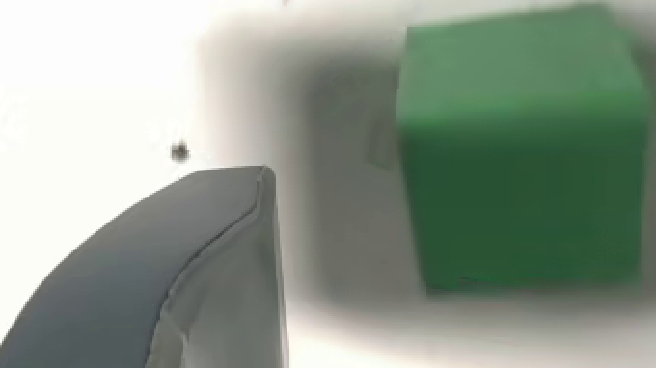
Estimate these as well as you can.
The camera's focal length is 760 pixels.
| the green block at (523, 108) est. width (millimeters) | 39 |
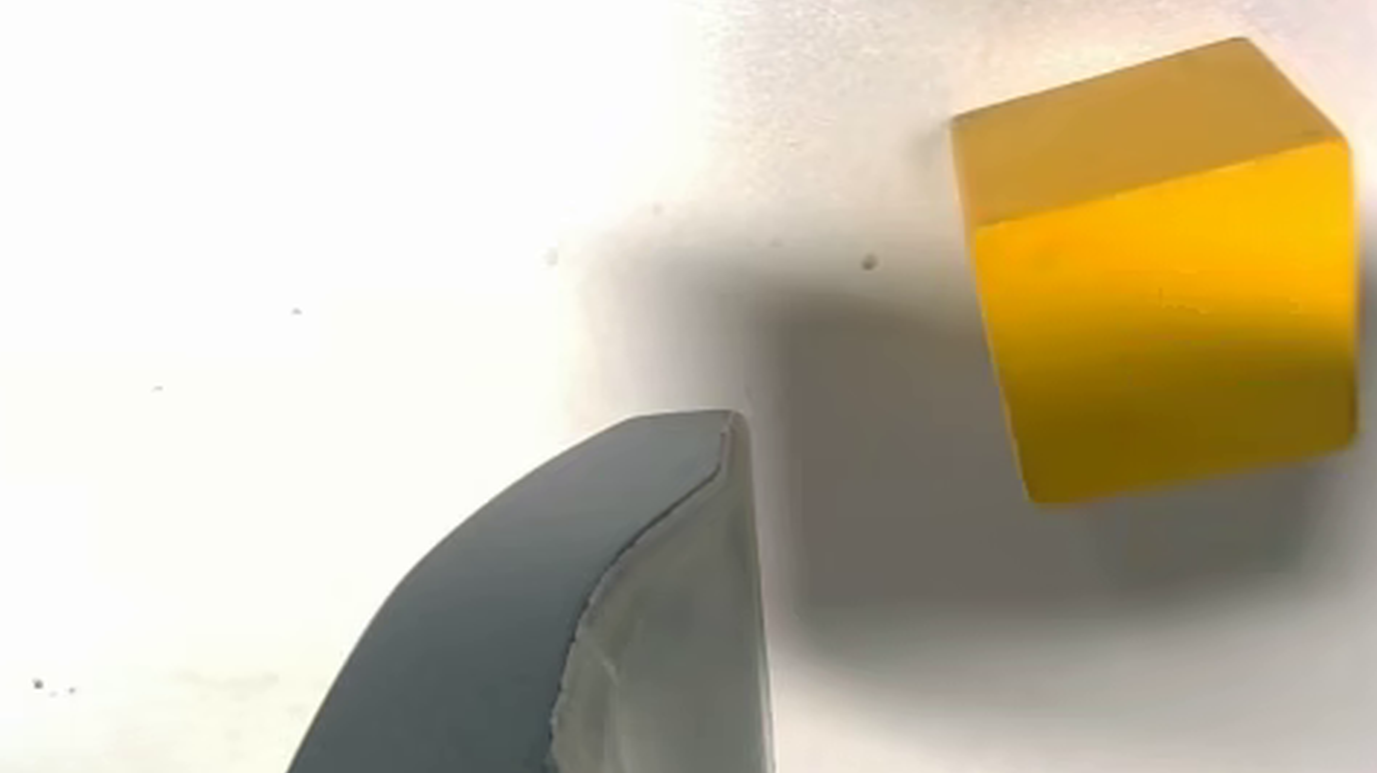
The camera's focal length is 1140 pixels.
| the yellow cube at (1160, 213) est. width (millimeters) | 40 |
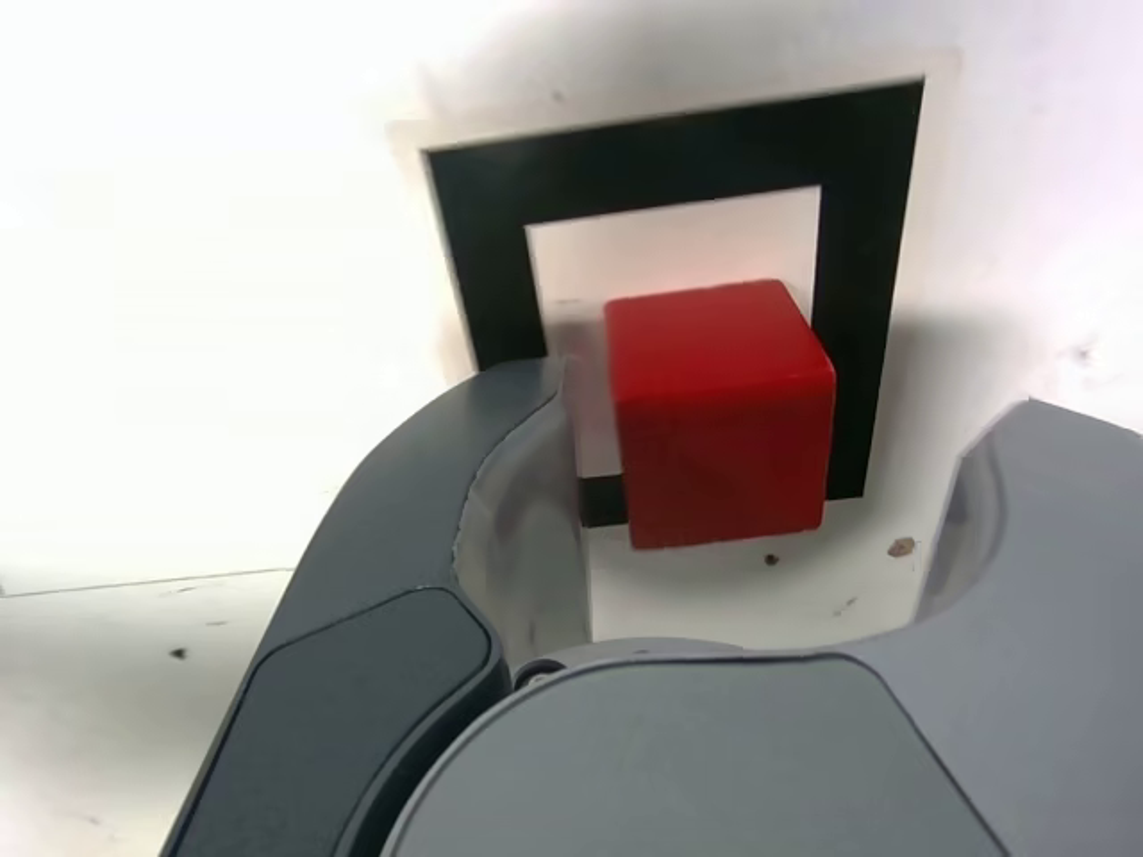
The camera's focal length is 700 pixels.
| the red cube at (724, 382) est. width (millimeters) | 39 |
